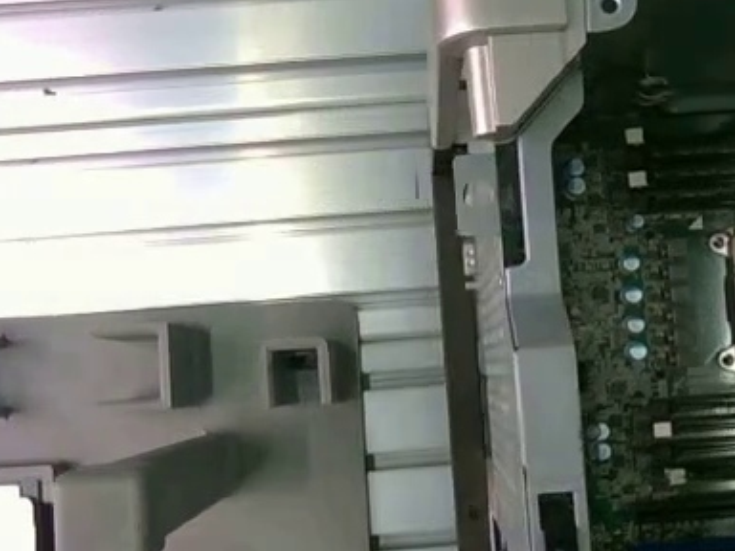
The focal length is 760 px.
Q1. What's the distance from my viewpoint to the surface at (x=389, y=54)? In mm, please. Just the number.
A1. 390

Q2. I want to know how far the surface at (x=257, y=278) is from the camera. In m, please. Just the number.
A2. 0.38

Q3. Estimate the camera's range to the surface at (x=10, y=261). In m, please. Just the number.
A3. 0.39

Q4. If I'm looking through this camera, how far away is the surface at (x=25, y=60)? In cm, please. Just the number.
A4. 41

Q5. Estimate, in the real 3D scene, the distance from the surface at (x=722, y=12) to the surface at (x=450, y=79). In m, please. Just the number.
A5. 0.09

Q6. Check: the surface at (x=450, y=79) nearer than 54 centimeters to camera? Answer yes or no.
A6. yes

